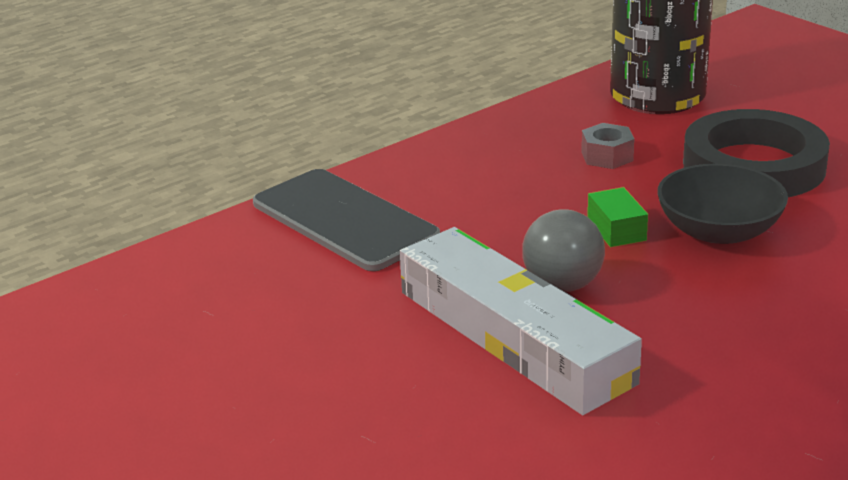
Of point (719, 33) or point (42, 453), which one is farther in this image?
point (719, 33)

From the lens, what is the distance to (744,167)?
1.04 m

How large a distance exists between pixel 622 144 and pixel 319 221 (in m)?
0.26

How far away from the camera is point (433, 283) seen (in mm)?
923

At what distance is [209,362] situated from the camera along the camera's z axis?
89.9 cm

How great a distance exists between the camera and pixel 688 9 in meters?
1.14

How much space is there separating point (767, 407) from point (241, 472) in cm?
31.8

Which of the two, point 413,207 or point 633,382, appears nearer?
point 633,382

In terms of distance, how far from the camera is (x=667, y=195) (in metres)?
1.03

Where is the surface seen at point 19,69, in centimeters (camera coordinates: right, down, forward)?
(-90.2, -38.0, 307.4)

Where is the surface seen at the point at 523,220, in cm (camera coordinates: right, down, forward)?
(7.5, -1.5, 104.4)

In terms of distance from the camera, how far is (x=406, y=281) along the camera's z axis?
0.95m

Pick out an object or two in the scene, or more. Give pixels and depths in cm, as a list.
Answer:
- block (618, 216): 99.9 cm
- bowl (721, 202): 104.3 cm

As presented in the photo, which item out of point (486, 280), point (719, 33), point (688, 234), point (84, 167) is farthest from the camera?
point (84, 167)

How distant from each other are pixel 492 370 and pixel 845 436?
0.22 meters

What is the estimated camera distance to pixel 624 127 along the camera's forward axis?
1.13 meters

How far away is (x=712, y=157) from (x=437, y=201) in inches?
8.50

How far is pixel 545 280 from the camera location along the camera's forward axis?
934mm
